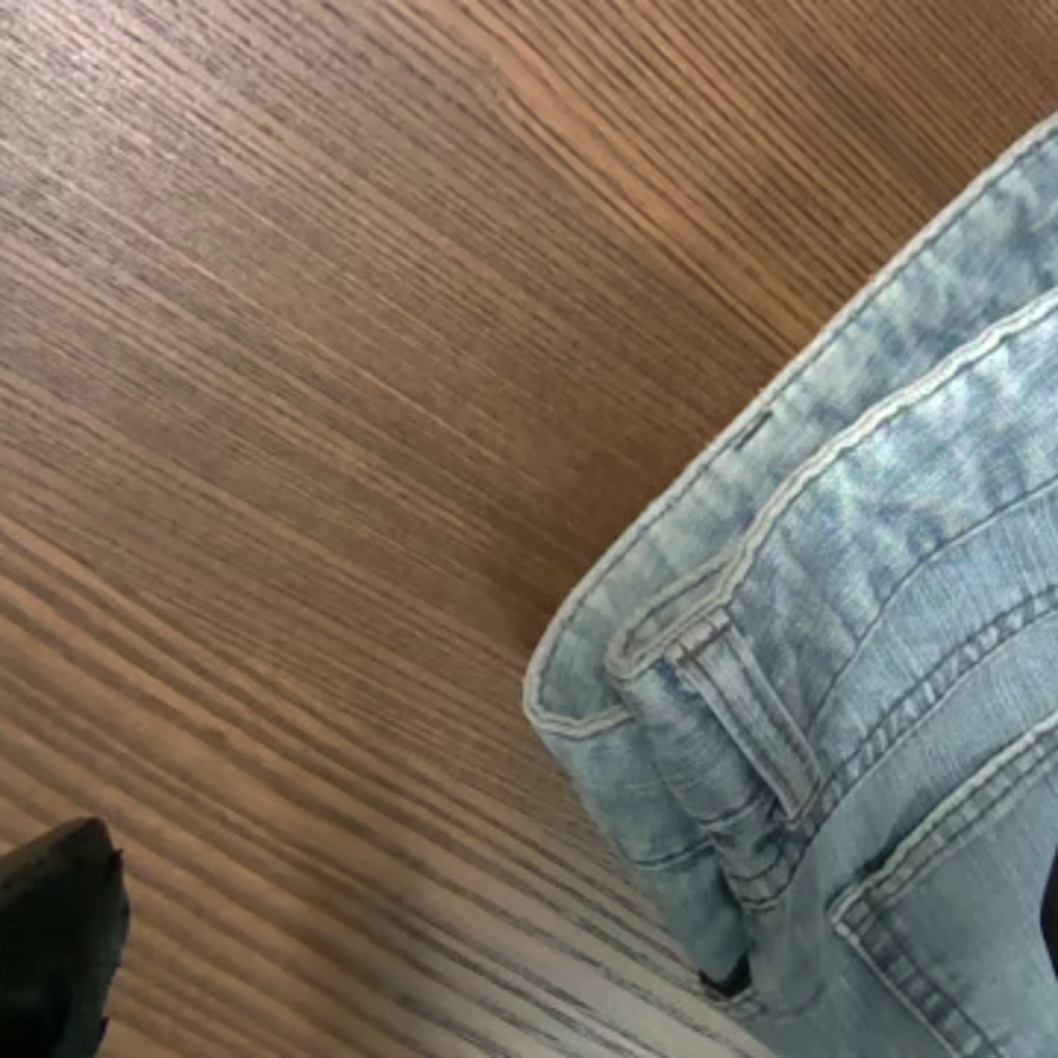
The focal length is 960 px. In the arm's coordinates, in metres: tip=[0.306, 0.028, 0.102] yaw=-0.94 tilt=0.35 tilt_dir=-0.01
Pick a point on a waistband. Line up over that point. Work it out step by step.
Waistband: pixel (941, 351)
Going straight down, the gripper lands at: (474, 589)
Offset right in the picture ≈ 0.098 m
Offset up in the picture ≈ 0.052 m
Picture right, in the arm's axes = (cos(yaw), sin(yaw)) = (cos(-0.94), sin(-0.94)) = (0.590, -0.808)
Picture up, in the arm's axes = (-sin(yaw), cos(yaw)) = (0.808, 0.590)
Move = offset right × picture right + offset up × picture up = 0.098 × (0.590, -0.808) + 0.052 × (0.808, 0.590) = (0.100, -0.049) m
Target = tip + move = (0.306, 0.028) + (0.100, -0.049) = (0.406, -0.021) m
Length of the move = √(0.100² + (-0.049)²) = 0.111 m
Lined up before moving (within 0.02 m)? 0.111 ≥ 0.02, so no
